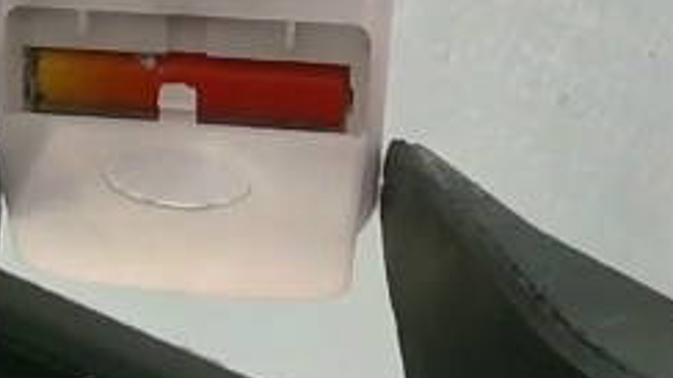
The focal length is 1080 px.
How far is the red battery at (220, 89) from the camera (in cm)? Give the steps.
Real span ≈ 4.4 cm
Opposite edges: (24, 76), (351, 99)
Span in pixels = √((351 − 24)² + (99 − 76)²) = 328 px
Distance from the camera = focal length × real span ÷ span in pixels = 1080 × 4.4 ÷ 328 = 14.5 cm
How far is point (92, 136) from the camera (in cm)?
14.6
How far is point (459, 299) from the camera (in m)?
0.105
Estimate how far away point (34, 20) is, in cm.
14.4
